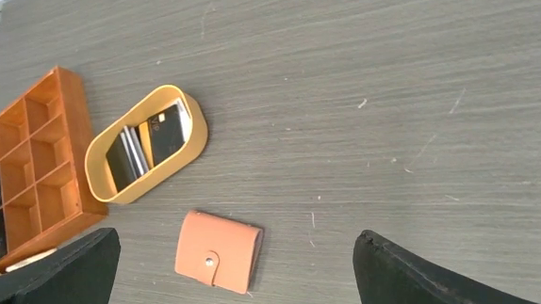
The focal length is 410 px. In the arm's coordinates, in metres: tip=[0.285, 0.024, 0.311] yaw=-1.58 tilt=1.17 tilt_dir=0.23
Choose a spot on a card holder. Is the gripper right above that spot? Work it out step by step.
Card holder: at (220, 244)
Where the gripper would land: (382, 269)
Gap right in the picture ≈ -0.178 m
Gap up in the picture ≈ 0.032 m
Picture right, in the arm's axes = (cos(yaw), sin(yaw)) = (cos(-1.58), sin(-1.58)) = (-0.009, -1.000)
Picture up, in the arm's axes = (-sin(yaw), cos(yaw)) = (1.000, -0.009)
Move = gap right × picture right + gap up × picture up = -0.178 × (-0.009, -1.000) + 0.032 × (1.000, -0.009) = (0.034, 0.178) m
New position = tip + move = (0.285, 0.024) + (0.034, 0.178) = (0.319, 0.202) m
Length of the move = √(0.034² + 0.178²) = 0.181 m
Lined up (within 0.02 m)? 0.181 ≥ 0.02, so no
